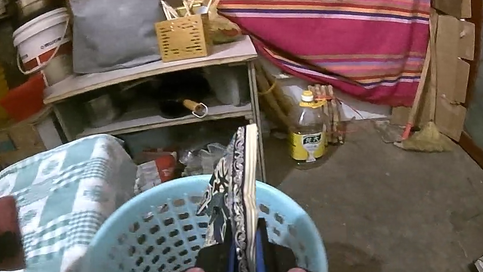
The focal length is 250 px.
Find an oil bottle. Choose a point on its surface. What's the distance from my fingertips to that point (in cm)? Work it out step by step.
Where the fingertips would meet: at (246, 229), depth ≈ 12.9 cm
Oil bottle: at (308, 131), depth ≈ 101.9 cm
Forward = object depth - fingertip depth = 101.9 - 12.9 = 89.0 cm
Right of the fingertips ≈ 26.4 cm
Down from the fingertips ≈ -15.0 cm
Distance = √(forward² + right² + down²) = √(89.0² + 26.4² + (-15.0)²) = 94.0 cm
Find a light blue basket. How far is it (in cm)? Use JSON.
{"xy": [152, 237], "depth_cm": 31.9}
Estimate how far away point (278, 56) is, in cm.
107.5
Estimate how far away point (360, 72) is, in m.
1.087
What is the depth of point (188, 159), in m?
0.980
